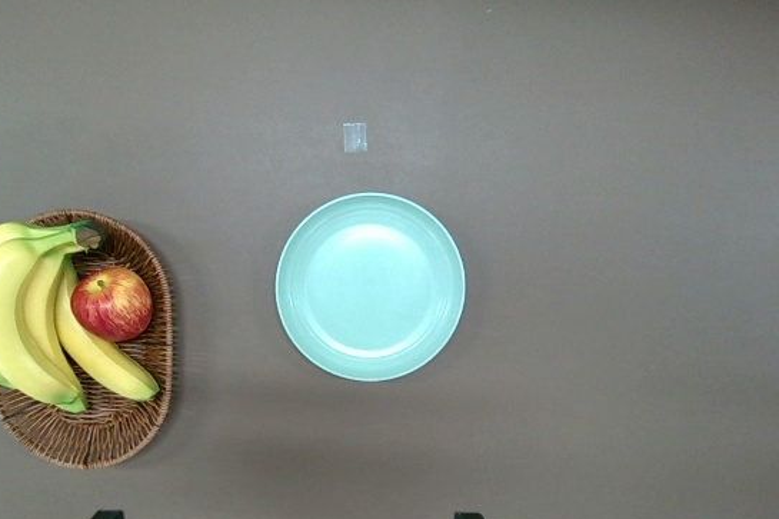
Prompt: Which way, right or left, should the robot turn its wrist to bring the red-yellow apple to the middle of the picture?
(A) right
(B) left
Response: B

Prompt: Which of the image's two halves, right or left, should you print if you want the red-yellow apple in the print?
(A) left
(B) right
Response: A

